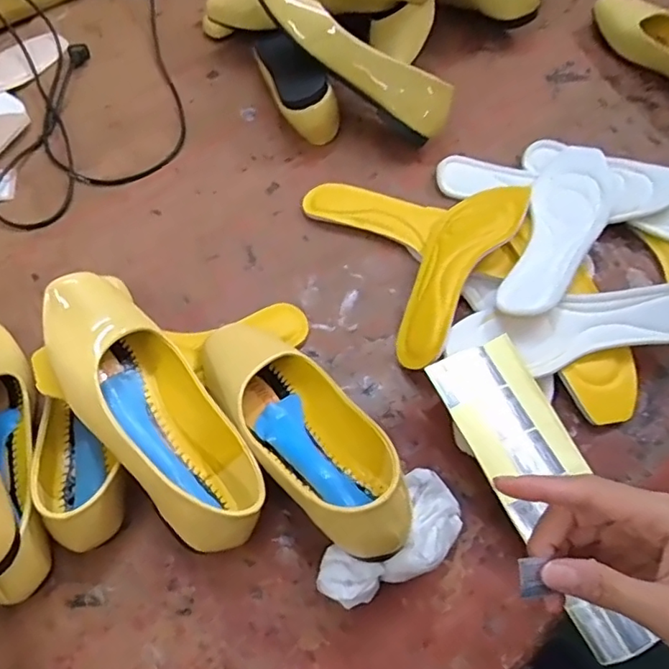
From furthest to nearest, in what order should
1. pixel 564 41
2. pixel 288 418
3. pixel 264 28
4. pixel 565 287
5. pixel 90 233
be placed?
pixel 564 41 > pixel 264 28 > pixel 90 233 > pixel 565 287 > pixel 288 418

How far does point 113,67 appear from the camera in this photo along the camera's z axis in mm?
761

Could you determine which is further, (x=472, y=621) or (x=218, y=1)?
(x=218, y=1)

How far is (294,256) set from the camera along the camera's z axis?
0.602 m

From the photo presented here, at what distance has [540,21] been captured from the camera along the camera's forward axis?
83.5 centimetres

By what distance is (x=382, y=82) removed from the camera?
641 millimetres

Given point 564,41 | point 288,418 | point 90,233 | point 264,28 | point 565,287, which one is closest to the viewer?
point 288,418

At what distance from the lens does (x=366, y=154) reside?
691 millimetres

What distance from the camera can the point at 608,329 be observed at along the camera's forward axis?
52.9 cm

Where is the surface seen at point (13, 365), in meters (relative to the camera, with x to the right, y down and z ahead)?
(-0.281, 0.027, 0.483)

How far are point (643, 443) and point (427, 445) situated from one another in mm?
187

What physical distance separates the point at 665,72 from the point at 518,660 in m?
0.689

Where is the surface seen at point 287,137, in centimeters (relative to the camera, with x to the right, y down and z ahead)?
(-5.7, -23.4, 68.2)

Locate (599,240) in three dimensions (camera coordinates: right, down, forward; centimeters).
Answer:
(27.6, -9.8, 61.2)

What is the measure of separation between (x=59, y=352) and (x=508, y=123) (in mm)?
593

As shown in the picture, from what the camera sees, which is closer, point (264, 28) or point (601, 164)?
point (601, 164)

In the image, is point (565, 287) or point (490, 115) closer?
point (565, 287)

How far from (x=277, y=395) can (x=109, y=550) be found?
0.621ft

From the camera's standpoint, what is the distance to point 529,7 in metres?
0.737

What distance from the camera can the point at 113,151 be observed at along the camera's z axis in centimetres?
68.0

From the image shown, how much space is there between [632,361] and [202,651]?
436 millimetres

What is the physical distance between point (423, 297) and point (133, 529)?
1.076ft

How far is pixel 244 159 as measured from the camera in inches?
26.36
